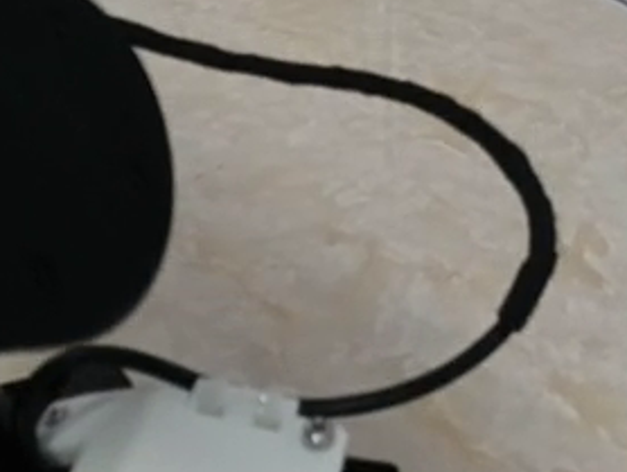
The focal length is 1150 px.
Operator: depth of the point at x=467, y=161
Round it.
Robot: approximately 56 cm
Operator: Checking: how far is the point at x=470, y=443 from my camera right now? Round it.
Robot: approximately 41 cm
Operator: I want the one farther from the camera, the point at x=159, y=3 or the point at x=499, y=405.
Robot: the point at x=159, y=3
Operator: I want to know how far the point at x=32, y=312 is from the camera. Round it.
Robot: approximately 17 cm
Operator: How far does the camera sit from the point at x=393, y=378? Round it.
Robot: approximately 44 cm
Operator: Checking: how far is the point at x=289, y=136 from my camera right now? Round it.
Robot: approximately 59 cm
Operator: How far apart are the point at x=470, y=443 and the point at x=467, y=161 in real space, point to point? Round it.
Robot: approximately 19 cm
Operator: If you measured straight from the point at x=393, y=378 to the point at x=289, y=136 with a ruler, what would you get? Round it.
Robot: approximately 19 cm
